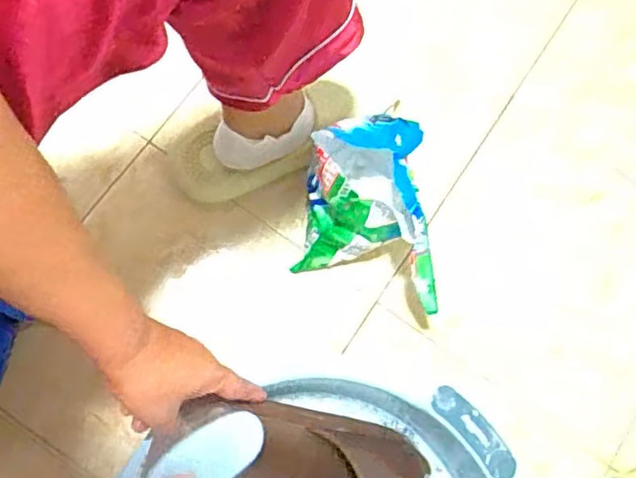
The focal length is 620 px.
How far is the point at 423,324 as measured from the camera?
2.273 ft

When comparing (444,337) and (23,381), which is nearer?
(23,381)

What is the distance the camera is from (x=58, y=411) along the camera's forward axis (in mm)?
630

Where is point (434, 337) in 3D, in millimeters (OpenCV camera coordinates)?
(130, 110, 692)

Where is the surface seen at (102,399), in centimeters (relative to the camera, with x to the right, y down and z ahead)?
(-22.2, 16.5, 63.7)

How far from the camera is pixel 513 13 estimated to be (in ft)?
2.575

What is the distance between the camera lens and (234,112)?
600 millimetres

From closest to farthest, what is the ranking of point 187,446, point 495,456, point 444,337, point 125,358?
point 125,358 < point 187,446 < point 495,456 < point 444,337

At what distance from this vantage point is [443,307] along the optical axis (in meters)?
0.694

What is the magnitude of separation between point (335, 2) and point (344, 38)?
5.3 centimetres

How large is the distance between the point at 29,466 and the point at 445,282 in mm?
472

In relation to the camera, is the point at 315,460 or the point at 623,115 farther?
the point at 623,115

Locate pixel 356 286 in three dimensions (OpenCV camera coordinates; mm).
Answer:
(43, 53, 694)

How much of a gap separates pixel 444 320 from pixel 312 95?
286 millimetres

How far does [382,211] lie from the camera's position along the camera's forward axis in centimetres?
61.8

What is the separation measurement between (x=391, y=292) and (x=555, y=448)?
0.779 ft

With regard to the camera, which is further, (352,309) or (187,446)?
(352,309)

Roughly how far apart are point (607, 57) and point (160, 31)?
0.626 meters

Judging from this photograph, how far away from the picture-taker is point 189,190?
2.302 ft

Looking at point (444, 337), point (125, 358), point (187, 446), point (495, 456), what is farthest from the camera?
point (444, 337)

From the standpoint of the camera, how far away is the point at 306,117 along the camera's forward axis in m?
0.641

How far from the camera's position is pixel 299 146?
66.6cm
